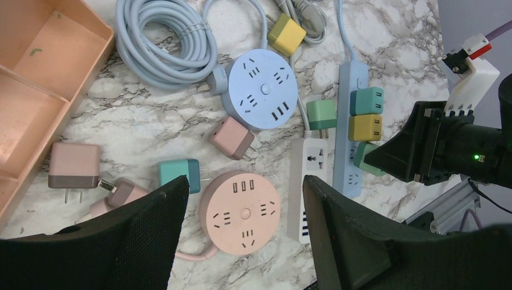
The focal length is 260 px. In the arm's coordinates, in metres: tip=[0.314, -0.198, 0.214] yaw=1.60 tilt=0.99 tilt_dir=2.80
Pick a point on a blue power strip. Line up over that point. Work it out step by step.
Blue power strip: at (347, 180)
Going straight down, the gripper lands at: (178, 166)
Gap right in the image ≈ 0.274 m
Gap up in the image ≈ -0.032 m
Image right, in the arm's axes = (cos(yaw), sin(yaw)) = (cos(1.60), sin(1.60)) = (-0.029, 1.000)
Image up, in the arm's axes = (-sin(yaw), cos(yaw)) = (-1.000, -0.029)
Move = gap right × image right + gap up × image up = 0.274 × (-0.029, 1.000) + (-0.032) × (-1.000, -0.029) = (0.024, 0.275) m
Target = tip + move = (0.314, -0.198) + (0.024, 0.275) = (0.338, 0.077) m
Length of the move = √(0.024² + 0.275²) = 0.276 m
Lined up to begin with (within 0.02 m)? 0.276 ≥ 0.02, so no
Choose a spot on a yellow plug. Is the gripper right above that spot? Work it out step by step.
Yellow plug: at (287, 33)
Going straight down, the gripper lands at: (178, 166)
Gap right in the image ≈ 0.146 m
Gap up in the image ≈ 0.182 m
Image right, in the arm's axes = (cos(yaw), sin(yaw)) = (cos(1.60), sin(1.60)) = (-0.029, 1.000)
Image up, in the arm's axes = (-sin(yaw), cos(yaw)) = (-1.000, -0.029)
Move = gap right × image right + gap up × image up = 0.146 × (-0.029, 1.000) + 0.182 × (-1.000, -0.029) = (-0.186, 0.141) m
Target = tip + move = (0.314, -0.198) + (-0.186, 0.141) = (0.128, -0.057) m
Length of the move = √((-0.186)² + 0.141²) = 0.233 m
Lined up (within 0.02 m)? 0.233 ≥ 0.02, so no
